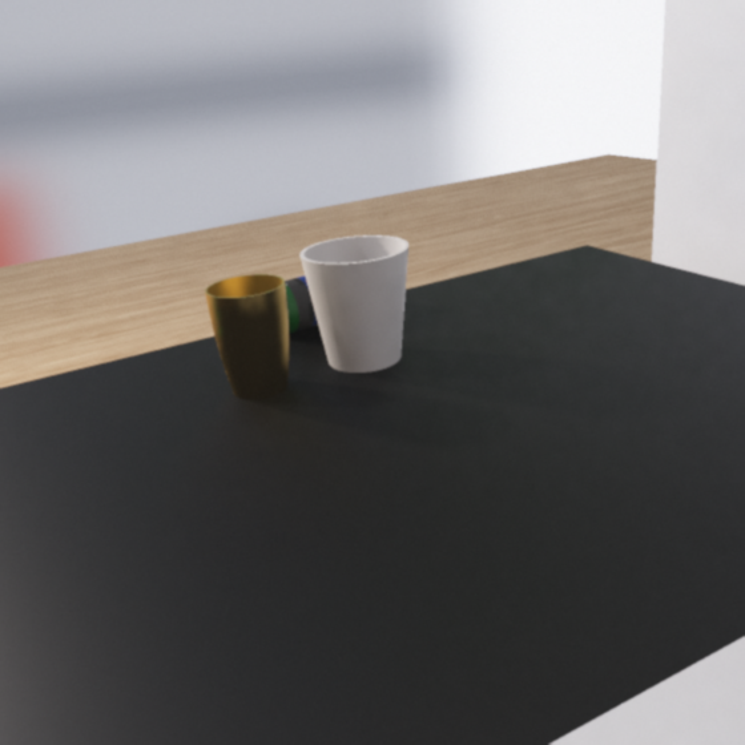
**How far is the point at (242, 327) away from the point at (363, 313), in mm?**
100

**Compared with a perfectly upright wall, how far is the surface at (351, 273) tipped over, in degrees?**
8

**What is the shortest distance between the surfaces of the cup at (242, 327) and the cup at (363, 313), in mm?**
23

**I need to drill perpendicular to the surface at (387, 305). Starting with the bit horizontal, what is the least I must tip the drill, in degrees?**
8

